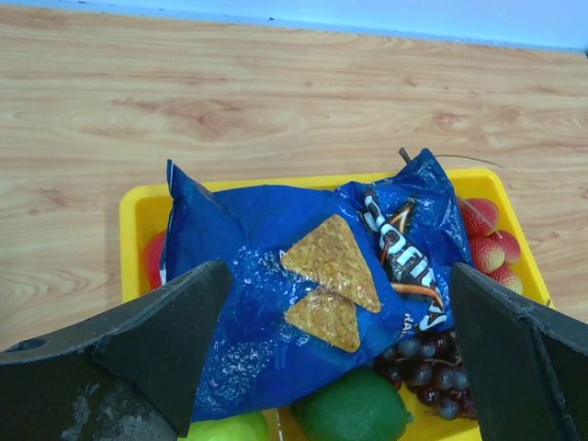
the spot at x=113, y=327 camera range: 8.9 cm
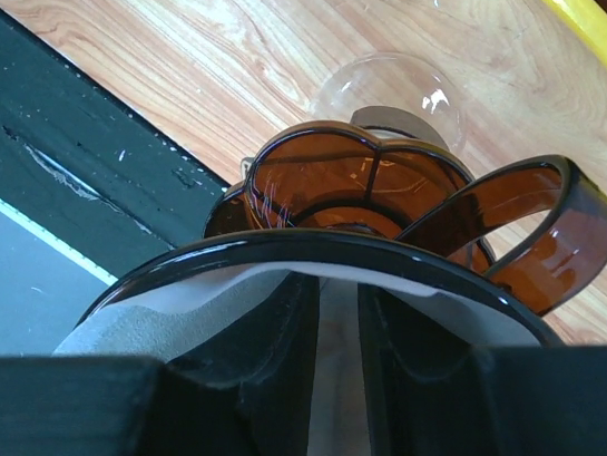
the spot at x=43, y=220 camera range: 35.1 cm
